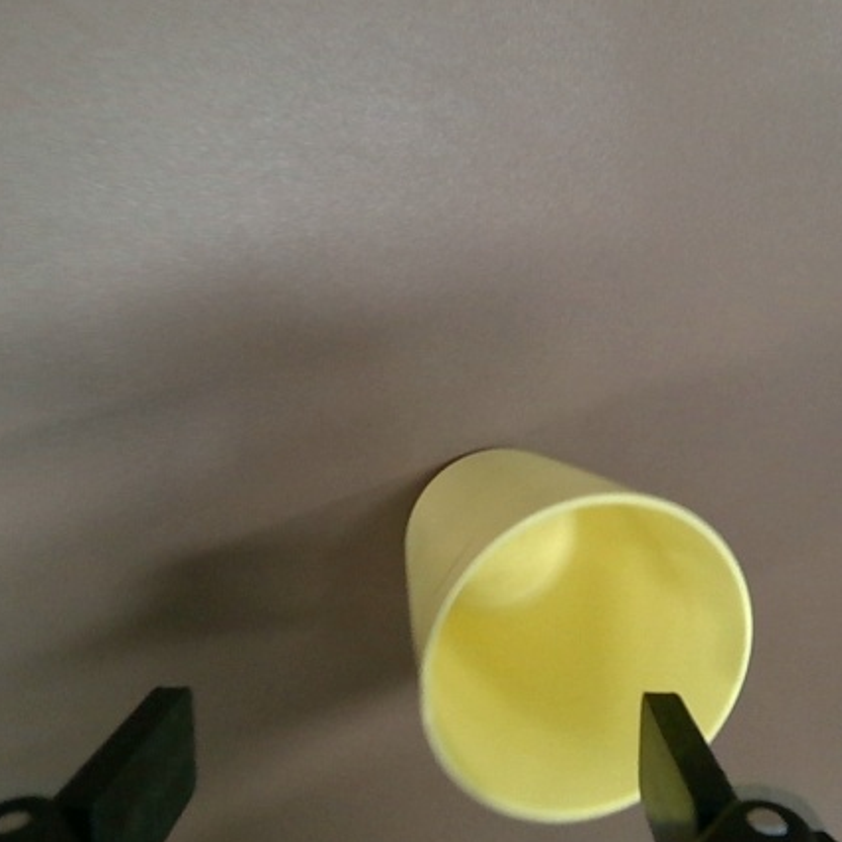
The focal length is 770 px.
(1) How far left or right should I steer the arm to line up with the cup in centimeters? A rough figure will do. Digits only. Use signs: + is right.
Solution: +4
(2) how much further forward from the jaw tips to the cup
Give it in centimeters. A rough figure will do. Digits only.
Solution: 8
